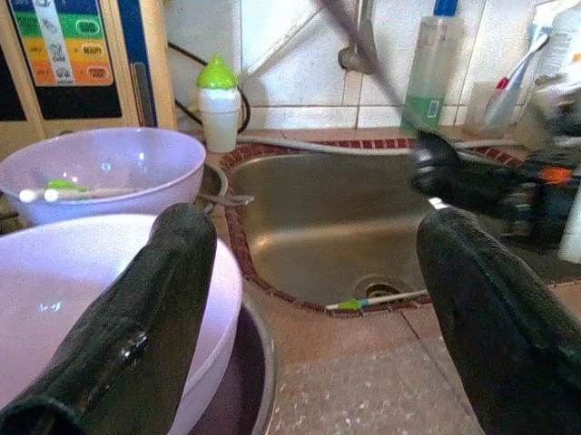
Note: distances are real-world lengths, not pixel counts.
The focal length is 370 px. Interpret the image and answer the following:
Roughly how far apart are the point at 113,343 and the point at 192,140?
0.923 ft

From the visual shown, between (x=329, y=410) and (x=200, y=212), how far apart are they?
0.134 meters

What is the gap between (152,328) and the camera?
6.1cm

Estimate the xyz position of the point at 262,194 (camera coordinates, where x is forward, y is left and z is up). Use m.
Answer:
(0.513, 0.042, 0.031)

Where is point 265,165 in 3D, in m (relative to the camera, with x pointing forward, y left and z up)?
(0.507, 0.038, 0.071)

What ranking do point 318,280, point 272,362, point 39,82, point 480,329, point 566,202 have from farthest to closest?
1. point 318,280
2. point 39,82
3. point 566,202
4. point 272,362
5. point 480,329

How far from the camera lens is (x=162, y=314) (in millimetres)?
65

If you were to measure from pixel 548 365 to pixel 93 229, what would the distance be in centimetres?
20.7

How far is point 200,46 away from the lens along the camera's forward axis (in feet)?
1.650

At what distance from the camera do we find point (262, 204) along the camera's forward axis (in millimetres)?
517

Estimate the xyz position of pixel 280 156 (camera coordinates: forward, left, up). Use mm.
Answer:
(516, 18, 85)

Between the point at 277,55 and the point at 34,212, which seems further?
the point at 277,55

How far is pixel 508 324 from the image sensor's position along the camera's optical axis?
0.062 meters

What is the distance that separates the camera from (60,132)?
1.173 feet

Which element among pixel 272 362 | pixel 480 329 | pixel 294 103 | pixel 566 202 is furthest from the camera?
pixel 294 103

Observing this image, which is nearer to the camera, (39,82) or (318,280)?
(39,82)

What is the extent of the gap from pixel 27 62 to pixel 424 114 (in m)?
0.516

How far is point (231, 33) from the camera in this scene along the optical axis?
0.505 meters

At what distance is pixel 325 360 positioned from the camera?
0.677 feet

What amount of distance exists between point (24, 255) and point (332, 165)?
415mm

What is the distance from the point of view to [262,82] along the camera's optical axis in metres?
0.549

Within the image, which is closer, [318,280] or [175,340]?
[175,340]
